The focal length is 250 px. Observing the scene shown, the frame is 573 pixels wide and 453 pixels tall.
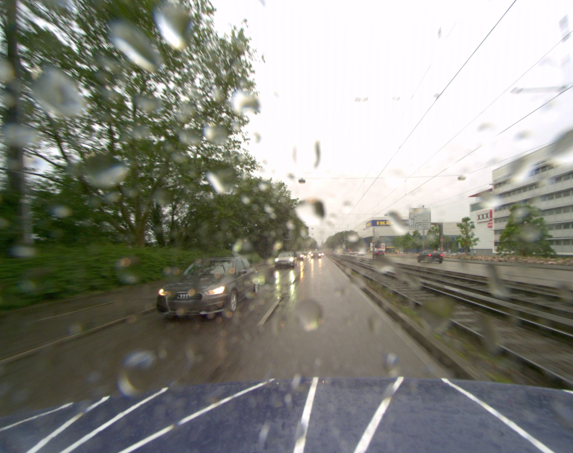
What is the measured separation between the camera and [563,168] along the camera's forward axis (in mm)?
48027

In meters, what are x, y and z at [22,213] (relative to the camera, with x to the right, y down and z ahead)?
(-7.94, -0.33, 8.80)

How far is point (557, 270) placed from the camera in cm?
1621

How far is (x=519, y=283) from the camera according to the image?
1029 cm

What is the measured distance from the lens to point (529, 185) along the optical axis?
186 feet

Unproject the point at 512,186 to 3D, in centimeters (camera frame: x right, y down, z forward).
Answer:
(6126, -1090, 6251)

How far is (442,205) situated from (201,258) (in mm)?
35900

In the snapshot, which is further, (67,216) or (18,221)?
(67,216)

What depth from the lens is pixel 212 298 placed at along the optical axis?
5817 millimetres

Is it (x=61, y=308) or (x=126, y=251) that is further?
(x=126, y=251)

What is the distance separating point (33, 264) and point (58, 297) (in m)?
1.22

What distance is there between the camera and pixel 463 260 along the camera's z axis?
95.1 ft

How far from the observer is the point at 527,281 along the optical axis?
1066 centimetres

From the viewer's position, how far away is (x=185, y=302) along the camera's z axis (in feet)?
18.5

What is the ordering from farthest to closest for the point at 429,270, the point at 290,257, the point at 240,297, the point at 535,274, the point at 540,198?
the point at 540,198
the point at 290,257
the point at 429,270
the point at 535,274
the point at 240,297

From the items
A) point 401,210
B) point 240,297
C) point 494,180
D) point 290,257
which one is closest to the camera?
point 240,297

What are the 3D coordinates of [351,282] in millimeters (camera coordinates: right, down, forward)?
(3015, 2597, 11049)

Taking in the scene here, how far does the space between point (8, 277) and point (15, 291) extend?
0.44m

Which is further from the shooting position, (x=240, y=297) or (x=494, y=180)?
(x=494, y=180)

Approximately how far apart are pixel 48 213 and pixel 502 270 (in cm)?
2542

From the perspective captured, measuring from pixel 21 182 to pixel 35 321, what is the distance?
4772mm

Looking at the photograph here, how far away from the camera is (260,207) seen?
4524cm

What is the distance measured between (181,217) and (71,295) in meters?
16.7
